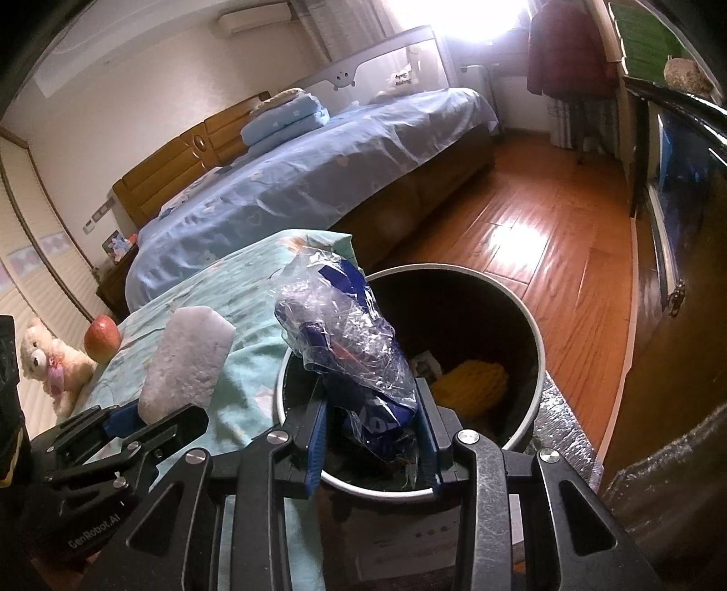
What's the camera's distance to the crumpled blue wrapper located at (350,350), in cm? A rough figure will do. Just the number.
11

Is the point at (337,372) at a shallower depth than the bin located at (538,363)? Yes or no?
Yes

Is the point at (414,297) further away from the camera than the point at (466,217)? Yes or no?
No

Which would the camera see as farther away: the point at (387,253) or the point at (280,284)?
point at (387,253)

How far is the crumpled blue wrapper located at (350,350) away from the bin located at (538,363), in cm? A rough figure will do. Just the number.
13

